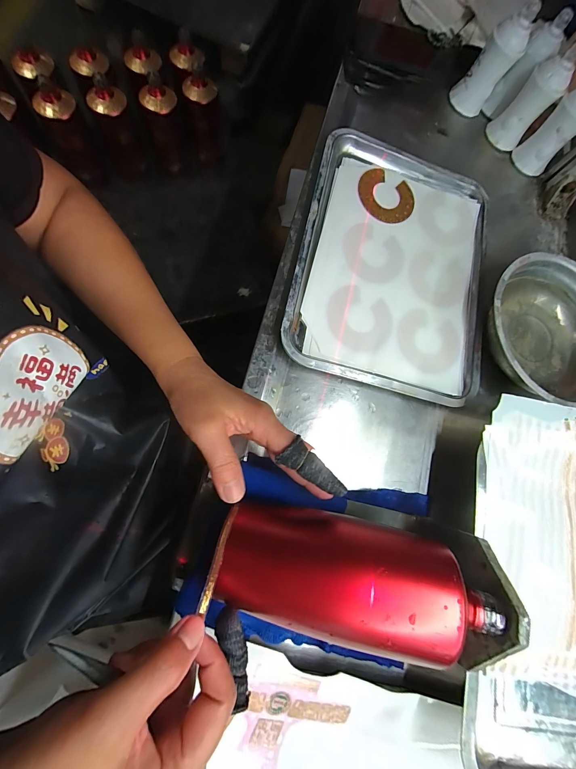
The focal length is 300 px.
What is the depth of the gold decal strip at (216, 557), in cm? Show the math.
Opposite edges: (235, 504), (201, 617)
True size ≈ 8.2 cm
Size in the image = √((235 − 201)² + (617 − 504)²) = 118 px
Depth = focal length × true size ÷ size in the image = 300 × 8.2 ÷ 118 = 20.8 cm
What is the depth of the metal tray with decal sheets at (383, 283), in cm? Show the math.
Opposite edges: (423, 160), (368, 385)
True size ≈ 30.4 cm
Size in the image = √((423 − 368)² + (385 − 160)²) = 232 px
Depth = focal length × true size ÷ size in the image = 300 × 30.4 ÷ 232 = 39.3 cm
